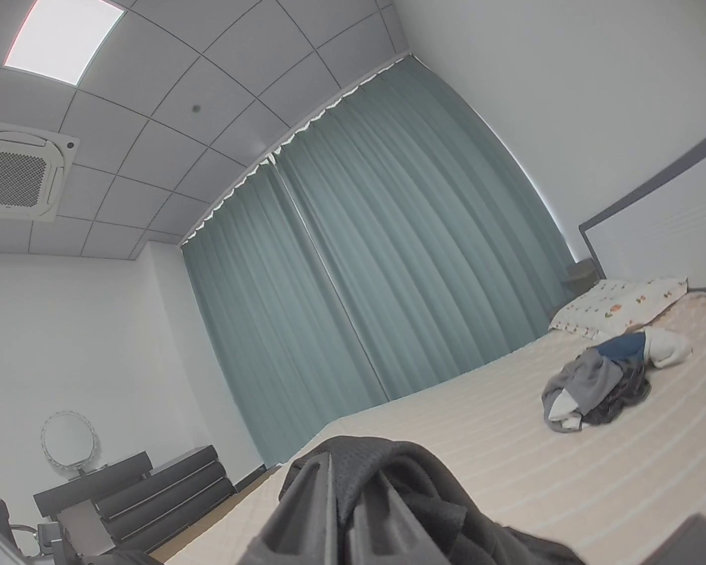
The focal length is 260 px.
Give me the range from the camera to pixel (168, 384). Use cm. Pixel (168, 384) appears at a camera distance of 218.4 centimeters.
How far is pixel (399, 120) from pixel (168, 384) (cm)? Pixel (168, 384) lies at a distance from pixel (399, 120) of about 335.7 centimeters.
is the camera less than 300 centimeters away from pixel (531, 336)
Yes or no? Yes
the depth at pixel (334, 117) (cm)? The camera is separated from pixel (334, 117) by 224.0 centimeters.
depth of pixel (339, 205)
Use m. Looking through the camera, pixel (339, 205) is about 2.158 meters away.
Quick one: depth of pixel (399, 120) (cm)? From the lens, pixel (399, 120) is about 201.9 centimeters away.
